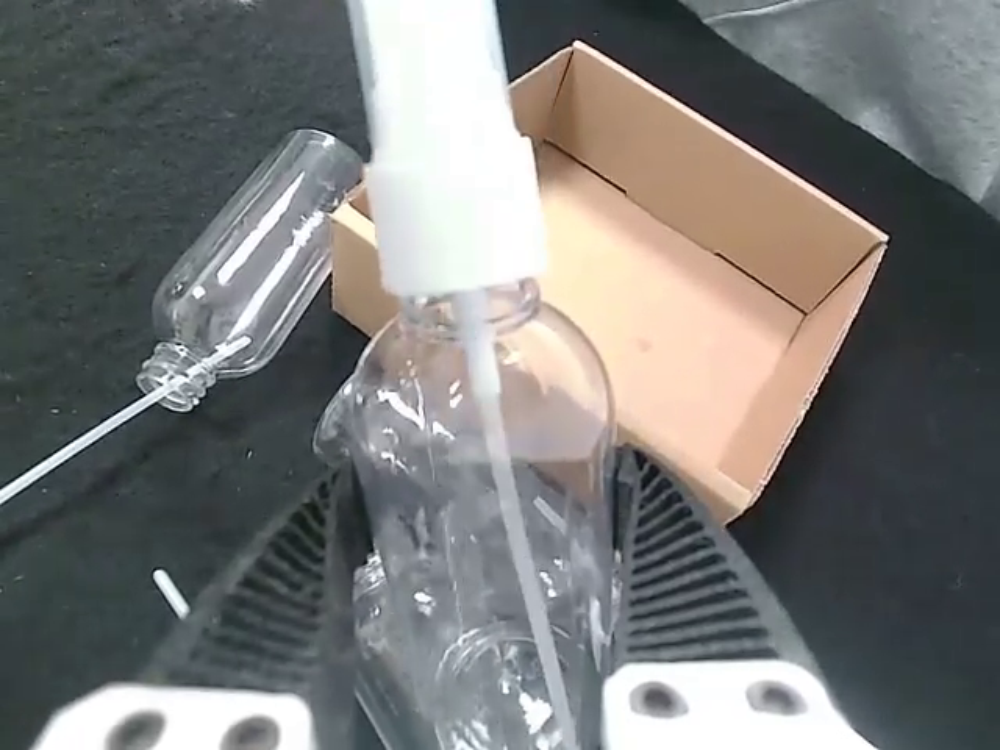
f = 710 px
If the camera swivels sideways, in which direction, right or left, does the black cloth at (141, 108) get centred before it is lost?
left
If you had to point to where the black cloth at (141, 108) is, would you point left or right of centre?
left
